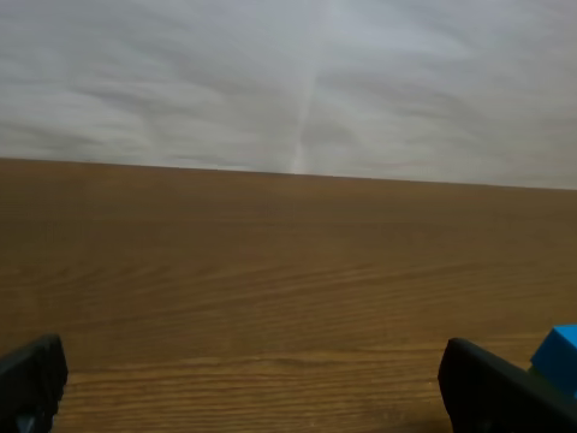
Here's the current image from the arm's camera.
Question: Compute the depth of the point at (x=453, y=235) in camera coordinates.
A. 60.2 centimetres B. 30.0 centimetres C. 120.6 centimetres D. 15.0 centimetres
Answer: A. 60.2 centimetres

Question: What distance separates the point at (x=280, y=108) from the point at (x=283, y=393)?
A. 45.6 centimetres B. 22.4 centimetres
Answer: A. 45.6 centimetres

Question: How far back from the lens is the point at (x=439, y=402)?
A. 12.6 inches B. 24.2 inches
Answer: A. 12.6 inches

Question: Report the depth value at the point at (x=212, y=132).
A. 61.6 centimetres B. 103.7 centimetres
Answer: A. 61.6 centimetres

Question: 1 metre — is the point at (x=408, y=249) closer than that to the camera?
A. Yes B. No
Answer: A. Yes

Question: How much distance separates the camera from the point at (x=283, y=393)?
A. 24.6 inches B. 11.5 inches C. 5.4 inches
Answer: B. 11.5 inches

